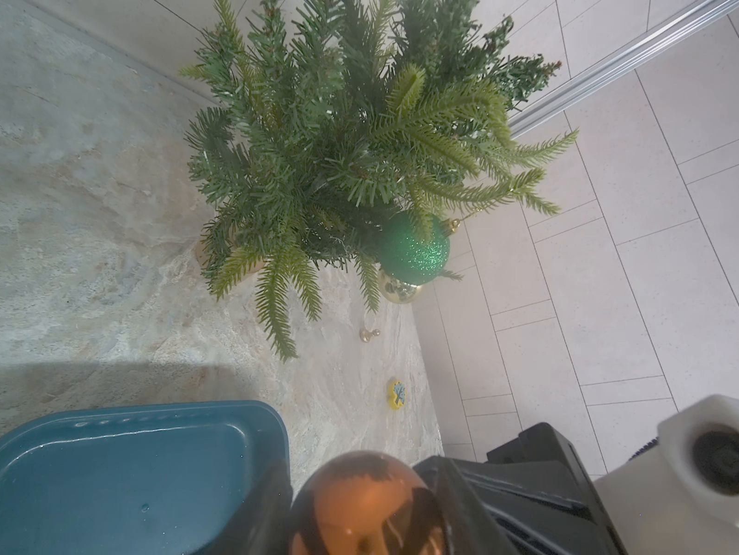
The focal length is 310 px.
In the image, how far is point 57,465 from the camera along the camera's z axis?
24.3 centimetres

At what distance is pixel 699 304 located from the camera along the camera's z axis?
0.548 m

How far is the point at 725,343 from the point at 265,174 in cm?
75.4

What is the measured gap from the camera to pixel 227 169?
23.2cm

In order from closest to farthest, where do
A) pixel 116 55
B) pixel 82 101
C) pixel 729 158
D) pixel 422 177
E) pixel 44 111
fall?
1. pixel 422 177
2. pixel 44 111
3. pixel 82 101
4. pixel 116 55
5. pixel 729 158

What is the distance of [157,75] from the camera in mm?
430

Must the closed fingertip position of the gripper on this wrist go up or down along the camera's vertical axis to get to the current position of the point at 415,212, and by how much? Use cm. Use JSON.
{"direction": "up", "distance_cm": 9.7}

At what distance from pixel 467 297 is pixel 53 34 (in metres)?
0.795

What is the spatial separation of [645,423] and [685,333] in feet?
0.552

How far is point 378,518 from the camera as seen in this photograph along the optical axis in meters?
0.065

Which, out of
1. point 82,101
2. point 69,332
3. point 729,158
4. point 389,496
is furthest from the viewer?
point 729,158

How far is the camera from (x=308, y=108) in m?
0.212

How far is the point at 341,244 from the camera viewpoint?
27.3 cm

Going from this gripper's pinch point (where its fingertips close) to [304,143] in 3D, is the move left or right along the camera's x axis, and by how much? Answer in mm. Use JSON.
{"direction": "left", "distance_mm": 48}

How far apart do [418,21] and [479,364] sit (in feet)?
2.264

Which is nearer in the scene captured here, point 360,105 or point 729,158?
point 360,105

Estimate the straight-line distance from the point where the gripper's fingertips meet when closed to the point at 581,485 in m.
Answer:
0.116

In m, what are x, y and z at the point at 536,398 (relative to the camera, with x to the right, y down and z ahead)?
(0.366, 0.250, 0.680)

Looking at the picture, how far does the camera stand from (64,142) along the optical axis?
32.0 cm

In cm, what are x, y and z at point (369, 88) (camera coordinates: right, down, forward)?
(-0.1, -13.8, 24.7)

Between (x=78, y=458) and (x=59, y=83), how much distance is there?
361mm

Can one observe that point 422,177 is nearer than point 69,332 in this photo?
Yes

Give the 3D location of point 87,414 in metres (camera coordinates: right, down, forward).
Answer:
(-0.225, 0.102, 0.236)

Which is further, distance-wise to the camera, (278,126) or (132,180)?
(132,180)

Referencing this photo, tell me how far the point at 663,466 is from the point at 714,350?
0.604 metres

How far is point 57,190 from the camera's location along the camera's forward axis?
0.991 feet

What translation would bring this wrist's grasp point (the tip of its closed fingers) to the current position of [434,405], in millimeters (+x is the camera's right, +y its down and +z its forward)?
(157, 237, 647)
